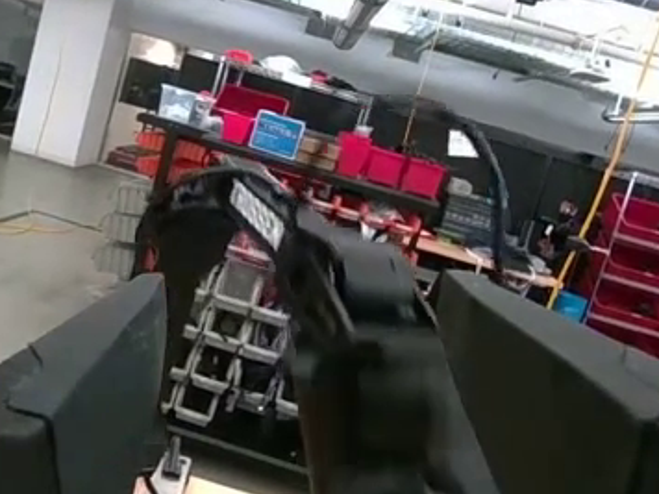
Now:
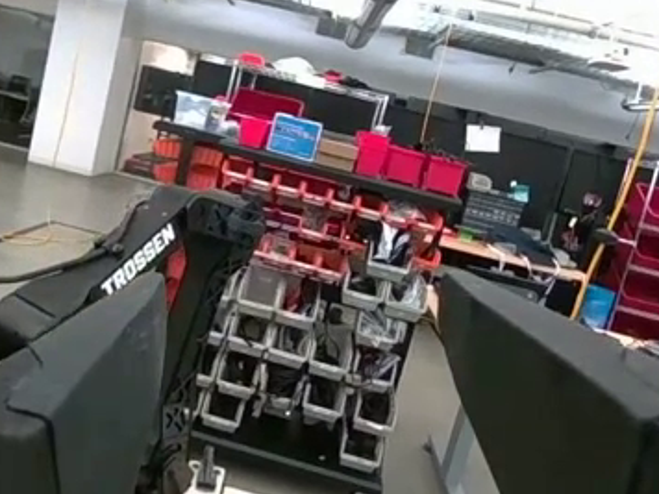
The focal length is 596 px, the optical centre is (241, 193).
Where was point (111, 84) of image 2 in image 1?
[98, 75]
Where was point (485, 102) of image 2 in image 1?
[469, 108]
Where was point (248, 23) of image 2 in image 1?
[237, 19]
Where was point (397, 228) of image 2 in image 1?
[375, 229]
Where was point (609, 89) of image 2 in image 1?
[590, 100]
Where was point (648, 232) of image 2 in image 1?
[622, 241]
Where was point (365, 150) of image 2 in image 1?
[347, 150]
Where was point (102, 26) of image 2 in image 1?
[90, 17]
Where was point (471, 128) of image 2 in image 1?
[453, 133]
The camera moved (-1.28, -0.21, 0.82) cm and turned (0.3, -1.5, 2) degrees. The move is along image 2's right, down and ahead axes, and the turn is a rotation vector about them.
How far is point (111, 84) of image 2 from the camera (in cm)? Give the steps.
In image 1: (98, 75)
Lens distortion: small
Without the rotation = (98, 75) rotated by (-0.3, 1.5, -2) degrees = (111, 84)
Shift in x = 111 - 111 = 0 px, too small to triangulate
Depth ≈ 600.3 cm
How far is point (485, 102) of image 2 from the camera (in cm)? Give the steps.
In image 1: (469, 108)
Lens distortion: small
Without the rotation = (469, 108) rotated by (-0.3, 1.5, -2) degrees = (484, 102)
Shift in x = 484 - 485 = -1 px, too small to triangulate
Depth ≈ 548.3 cm
